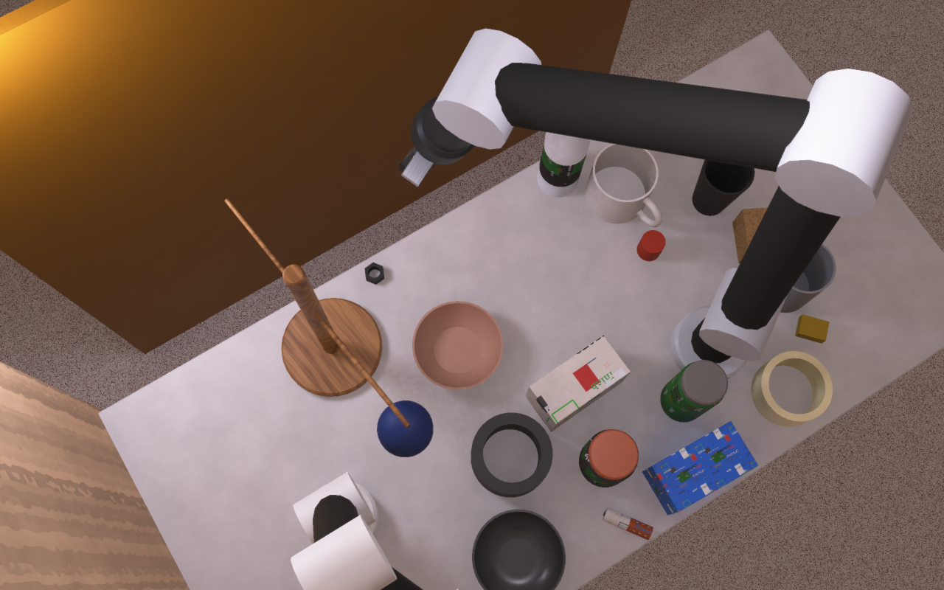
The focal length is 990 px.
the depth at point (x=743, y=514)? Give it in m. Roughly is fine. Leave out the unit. 2.0
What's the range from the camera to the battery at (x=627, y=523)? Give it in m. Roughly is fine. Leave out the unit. 1.3
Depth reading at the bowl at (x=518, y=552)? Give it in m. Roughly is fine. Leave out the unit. 1.3
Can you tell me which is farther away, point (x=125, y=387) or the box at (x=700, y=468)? point (x=125, y=387)
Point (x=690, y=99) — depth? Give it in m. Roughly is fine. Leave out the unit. 0.8
